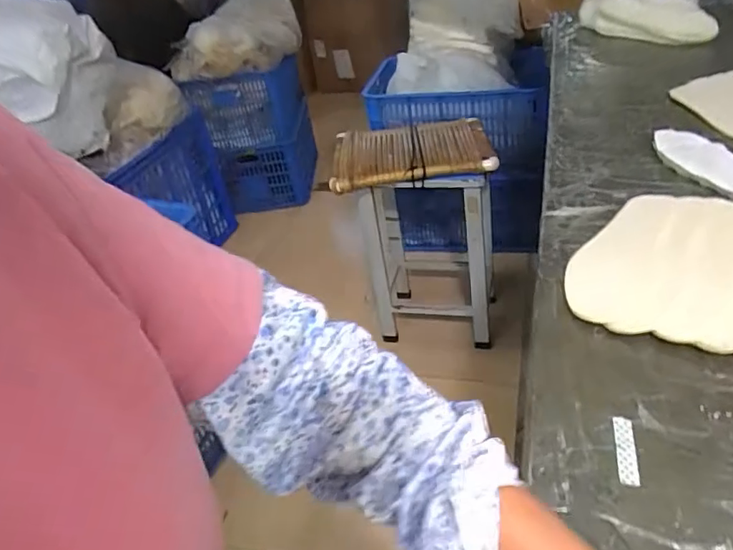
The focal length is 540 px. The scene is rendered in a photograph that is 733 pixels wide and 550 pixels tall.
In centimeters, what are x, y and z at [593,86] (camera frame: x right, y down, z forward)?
(46.4, -38.5, 102.7)

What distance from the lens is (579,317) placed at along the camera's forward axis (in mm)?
514

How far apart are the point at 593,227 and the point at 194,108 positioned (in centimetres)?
169.2

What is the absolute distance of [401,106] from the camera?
1550 mm

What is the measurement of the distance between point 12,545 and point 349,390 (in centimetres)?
17.0

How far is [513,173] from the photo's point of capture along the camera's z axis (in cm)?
161.6

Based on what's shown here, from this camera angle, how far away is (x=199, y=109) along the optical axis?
1976mm

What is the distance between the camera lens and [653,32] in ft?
3.560

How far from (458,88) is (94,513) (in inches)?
61.45

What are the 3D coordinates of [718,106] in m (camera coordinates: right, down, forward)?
(0.647, -0.309, 0.905)

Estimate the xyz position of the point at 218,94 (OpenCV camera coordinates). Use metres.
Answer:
(-0.520, -0.654, 1.946)

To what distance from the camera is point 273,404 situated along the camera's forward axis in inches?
12.09

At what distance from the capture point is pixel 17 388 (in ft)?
0.573

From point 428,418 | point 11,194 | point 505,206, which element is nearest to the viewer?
point 11,194

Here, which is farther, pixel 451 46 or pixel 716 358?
pixel 451 46

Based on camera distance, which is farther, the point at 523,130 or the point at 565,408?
the point at 523,130

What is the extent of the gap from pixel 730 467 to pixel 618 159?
0.498m

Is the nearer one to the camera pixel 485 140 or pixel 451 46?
pixel 485 140

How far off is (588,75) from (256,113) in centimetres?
127.5

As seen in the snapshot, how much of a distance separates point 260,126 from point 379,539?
1.466 metres

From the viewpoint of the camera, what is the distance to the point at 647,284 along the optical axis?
0.513m

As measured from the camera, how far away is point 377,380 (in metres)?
0.322

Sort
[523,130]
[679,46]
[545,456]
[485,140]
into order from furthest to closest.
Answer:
[523,130], [485,140], [679,46], [545,456]
